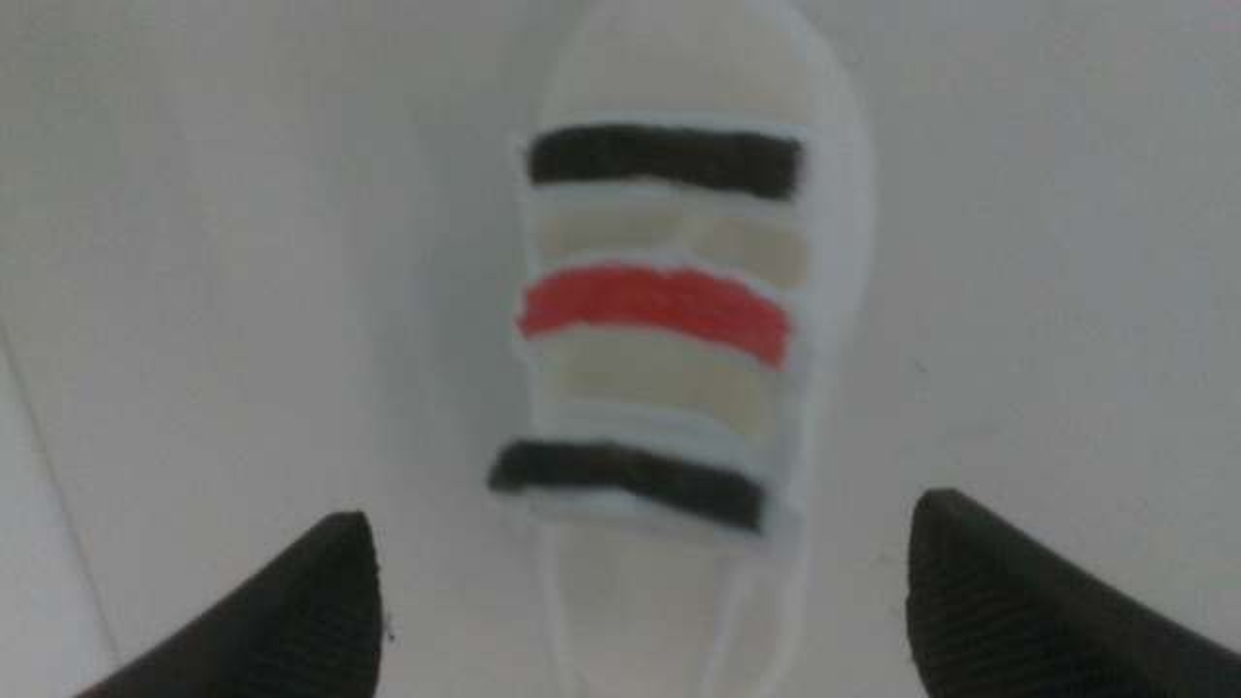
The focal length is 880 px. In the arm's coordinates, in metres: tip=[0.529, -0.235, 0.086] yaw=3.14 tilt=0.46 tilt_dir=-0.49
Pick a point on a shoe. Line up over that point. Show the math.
Shoe: at (660, 349)
Where the gripper would land: (669, 551)
Gap right in the image ≈ -0.002 m
Gap up in the image ≈ 0.028 m
Image right, in the arm's axes = (cos(yaw), sin(yaw)) = (cos(3.14), sin(3.14)) = (-1.000, 0.002)
Image up, in the arm's axes = (-sin(yaw), cos(yaw)) = (-0.002, -1.000)
Move = gap right * image right + gap up * image up = -0.002 * (-1.000, 0.002) + 0.028 * (-0.002, -1.000) = (0.002, -0.028) m
Target = tip + move = (0.529, -0.235) + (0.002, -0.028) = (0.531, -0.263) m
Distance to move = sqrt(0.002^2 + (-0.028)^2) = 0.028 m
Already lined up (within 0.02 m)? 0.028 >= 0.02, so no
